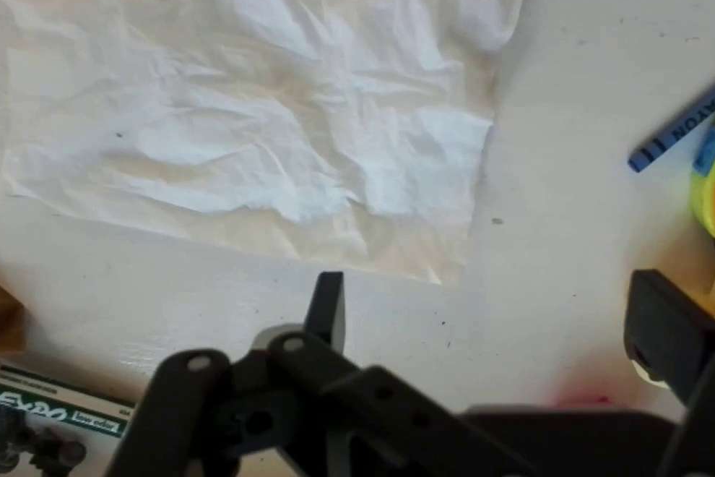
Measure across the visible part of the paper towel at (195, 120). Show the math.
Physical span ≈ 20.6 cm
Opposite edges: (11, 120), (492, 120)
Span in pixels = 492 − 11 = 481 px
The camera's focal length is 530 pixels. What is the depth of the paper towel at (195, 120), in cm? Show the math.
Distance = focal length × physical span ÷ span in pixels = 530 × 20.6 ÷ 481 = 22.7 cm
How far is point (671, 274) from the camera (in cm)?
28.2
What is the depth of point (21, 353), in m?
0.273
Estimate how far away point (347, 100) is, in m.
0.229
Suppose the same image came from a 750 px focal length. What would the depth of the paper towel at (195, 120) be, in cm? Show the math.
Distance = focal length × physical span ÷ span in pixels = 750 × 20.6 ÷ 481 = 32.1 cm
